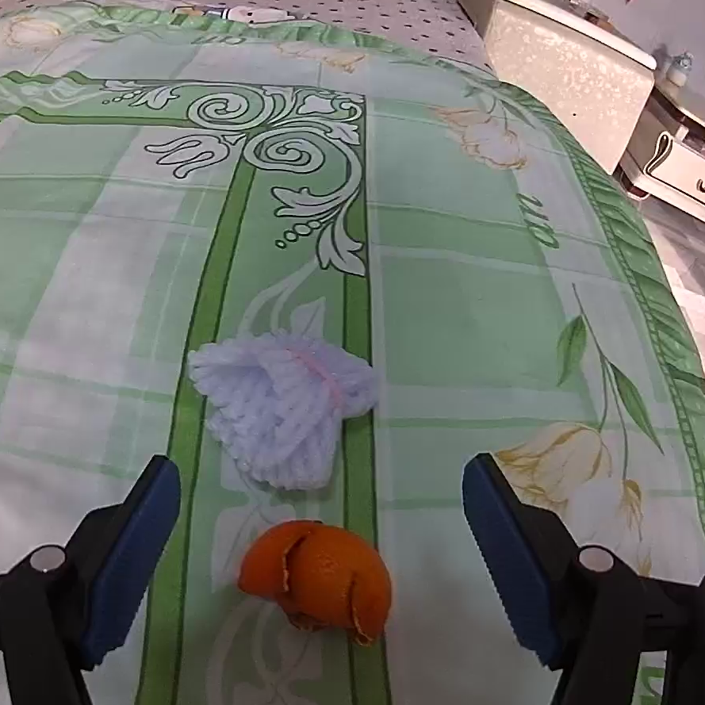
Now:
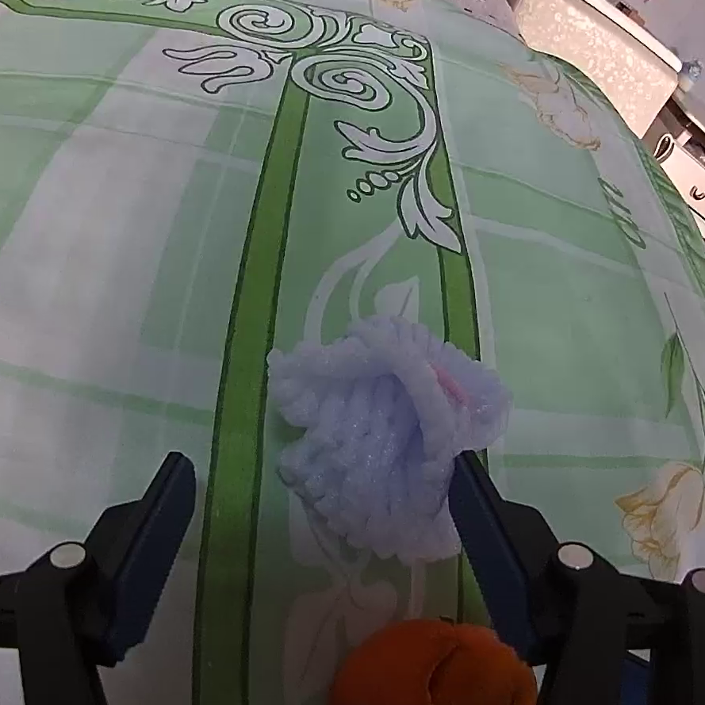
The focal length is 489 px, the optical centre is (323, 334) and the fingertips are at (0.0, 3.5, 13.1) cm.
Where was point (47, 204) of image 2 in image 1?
[66, 273]
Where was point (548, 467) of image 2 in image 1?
[428, 427]
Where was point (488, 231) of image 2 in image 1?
[393, 256]
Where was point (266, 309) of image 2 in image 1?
[211, 329]
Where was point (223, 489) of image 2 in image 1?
[178, 442]
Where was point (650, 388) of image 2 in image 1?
[541, 364]
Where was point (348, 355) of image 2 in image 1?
[235, 353]
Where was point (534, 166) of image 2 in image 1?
[449, 194]
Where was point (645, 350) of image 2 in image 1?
[541, 333]
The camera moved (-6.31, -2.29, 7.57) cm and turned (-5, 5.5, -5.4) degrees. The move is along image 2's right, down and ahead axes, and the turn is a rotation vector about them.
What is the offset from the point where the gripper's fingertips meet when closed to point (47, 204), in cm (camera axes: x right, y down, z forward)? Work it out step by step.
In image 1: (66, 273)
Lens distortion: too large to triangulate
Depth ≈ 16.8 cm
Right of the camera ≈ -11.1 cm
Down from the camera ≈ -5.2 cm
Offset = (right, down, depth) - fingertips = (-11.1, -5.2, 16.8) - (0.0, 3.5, 13.1) = (-11.1, -8.7, 3.7) cm
Is that point where the fingertips would close? no
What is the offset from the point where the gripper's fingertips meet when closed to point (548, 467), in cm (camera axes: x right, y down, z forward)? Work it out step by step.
In image 1: (428, 427)
Lens distortion: too large to triangulate
Depth ≈ 17.3 cm
Right of the camera ≈ 8.9 cm
Down from the camera ≈ 5.3 cm
Offset = (right, down, depth) - fingertips = (8.9, 5.3, 17.3) - (0.0, 3.5, 13.1) = (8.9, 1.8, 4.2) cm
Is that point where the fingertips would close? no
